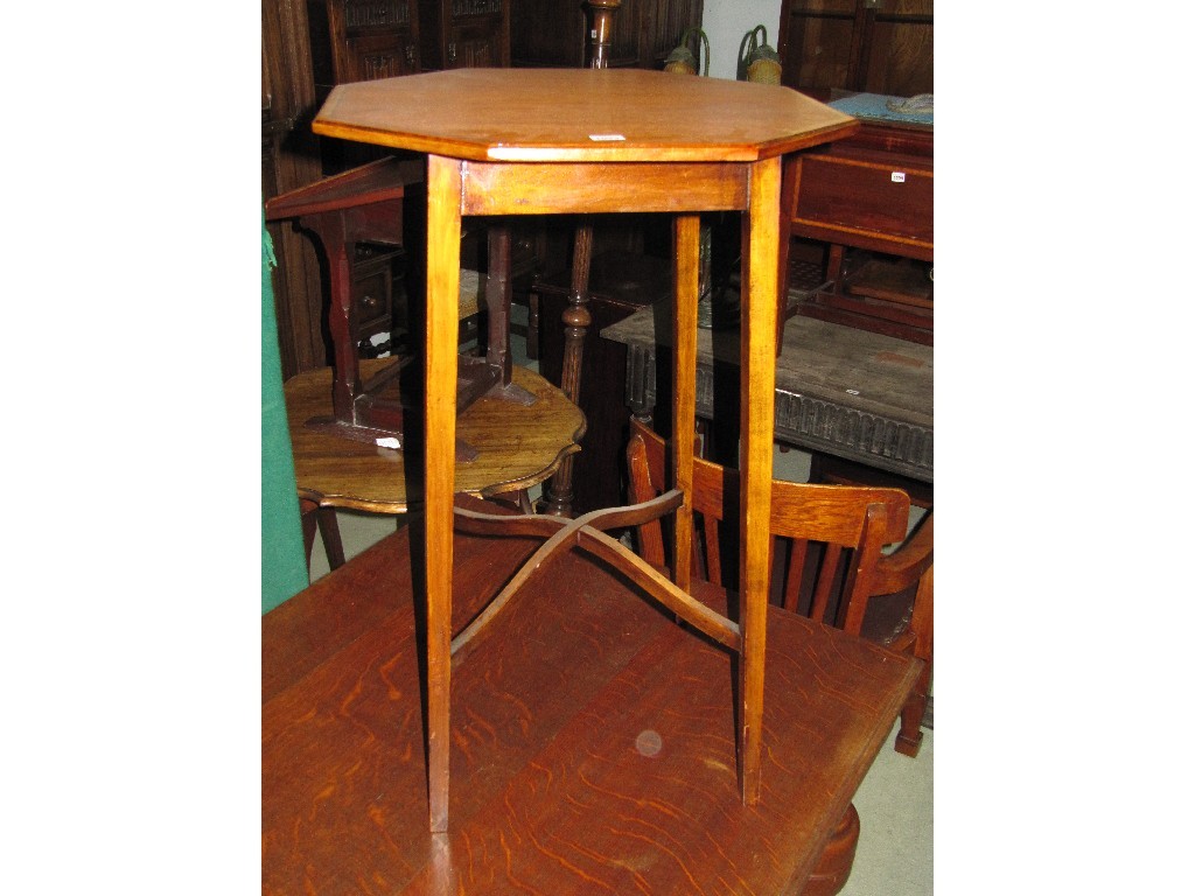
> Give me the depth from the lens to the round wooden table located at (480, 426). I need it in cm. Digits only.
266.2
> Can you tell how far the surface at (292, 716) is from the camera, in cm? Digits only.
197.5
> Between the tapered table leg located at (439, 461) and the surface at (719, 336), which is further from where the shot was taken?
surface at (719, 336)
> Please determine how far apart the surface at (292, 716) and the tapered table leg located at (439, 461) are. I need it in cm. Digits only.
50.8
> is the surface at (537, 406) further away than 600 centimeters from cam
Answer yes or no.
no
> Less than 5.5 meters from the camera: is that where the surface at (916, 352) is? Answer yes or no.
yes
